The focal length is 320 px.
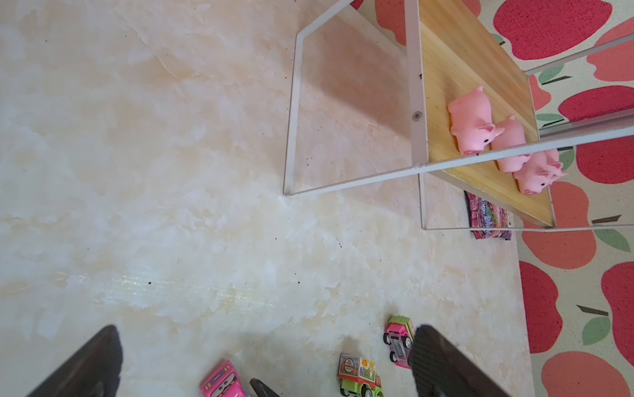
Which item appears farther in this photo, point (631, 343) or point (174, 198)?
point (631, 343)

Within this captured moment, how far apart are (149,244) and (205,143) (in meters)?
0.10

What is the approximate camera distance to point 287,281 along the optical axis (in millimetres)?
344

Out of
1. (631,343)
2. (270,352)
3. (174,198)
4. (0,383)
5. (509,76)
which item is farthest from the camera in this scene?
(631,343)

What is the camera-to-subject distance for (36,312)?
192 millimetres

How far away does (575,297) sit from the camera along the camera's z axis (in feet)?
2.62

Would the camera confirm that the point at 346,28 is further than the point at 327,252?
Yes

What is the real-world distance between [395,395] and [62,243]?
1.353ft

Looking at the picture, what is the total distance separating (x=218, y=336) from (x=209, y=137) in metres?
0.17

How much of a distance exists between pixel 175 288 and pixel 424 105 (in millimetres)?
241

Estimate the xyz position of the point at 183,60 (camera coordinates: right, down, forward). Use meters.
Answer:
(-0.131, -0.126, 0.281)

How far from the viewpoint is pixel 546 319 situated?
2.697 feet

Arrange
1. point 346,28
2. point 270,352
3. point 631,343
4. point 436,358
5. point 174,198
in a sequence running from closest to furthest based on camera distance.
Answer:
point 436,358, point 174,198, point 270,352, point 346,28, point 631,343

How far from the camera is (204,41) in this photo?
299 mm

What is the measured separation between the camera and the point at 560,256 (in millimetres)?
827

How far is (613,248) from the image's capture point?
0.77m

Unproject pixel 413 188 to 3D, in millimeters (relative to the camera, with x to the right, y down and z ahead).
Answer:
(151, -19, 547)

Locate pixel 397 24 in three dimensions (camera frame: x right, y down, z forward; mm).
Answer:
(136, -284, 549)

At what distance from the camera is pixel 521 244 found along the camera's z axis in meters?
0.88

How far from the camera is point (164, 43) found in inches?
10.55

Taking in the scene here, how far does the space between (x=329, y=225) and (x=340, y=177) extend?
0.06m

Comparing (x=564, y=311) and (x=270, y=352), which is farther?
(x=564, y=311)

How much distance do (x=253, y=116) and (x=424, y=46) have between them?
175mm
